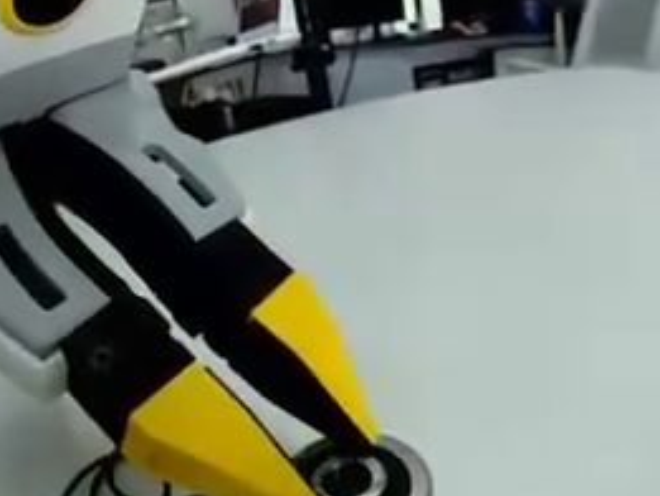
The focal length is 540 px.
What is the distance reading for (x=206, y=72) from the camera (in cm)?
66.9

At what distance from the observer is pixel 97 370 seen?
0.344ft

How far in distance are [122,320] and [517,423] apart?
0.124 m

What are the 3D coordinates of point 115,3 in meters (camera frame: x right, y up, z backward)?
(-0.055, 0.063, -0.118)

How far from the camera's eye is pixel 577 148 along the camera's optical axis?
1.441 feet

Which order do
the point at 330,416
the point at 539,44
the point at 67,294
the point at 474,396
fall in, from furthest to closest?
the point at 539,44
the point at 474,396
the point at 330,416
the point at 67,294

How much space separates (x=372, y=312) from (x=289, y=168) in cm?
27.9

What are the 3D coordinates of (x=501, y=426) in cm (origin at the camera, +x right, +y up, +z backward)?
(5.6, -5.8, -16.0)

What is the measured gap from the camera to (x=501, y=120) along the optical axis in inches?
22.51

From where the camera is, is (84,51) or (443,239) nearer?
(84,51)

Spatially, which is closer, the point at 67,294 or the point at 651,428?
the point at 67,294

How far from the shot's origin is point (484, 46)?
6.407 feet

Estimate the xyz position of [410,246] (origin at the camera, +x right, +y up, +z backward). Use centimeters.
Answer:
(4.5, 0.1, -29.5)

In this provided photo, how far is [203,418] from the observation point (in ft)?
0.355

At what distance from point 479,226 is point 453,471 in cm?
18.9

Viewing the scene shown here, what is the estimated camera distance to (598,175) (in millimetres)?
368

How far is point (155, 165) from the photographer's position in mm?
143

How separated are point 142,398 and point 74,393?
0.058 ft

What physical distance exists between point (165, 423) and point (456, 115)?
0.579m

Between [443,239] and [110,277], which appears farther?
[443,239]

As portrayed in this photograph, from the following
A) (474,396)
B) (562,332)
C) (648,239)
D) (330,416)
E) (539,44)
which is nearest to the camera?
(330,416)

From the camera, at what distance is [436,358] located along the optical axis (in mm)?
199
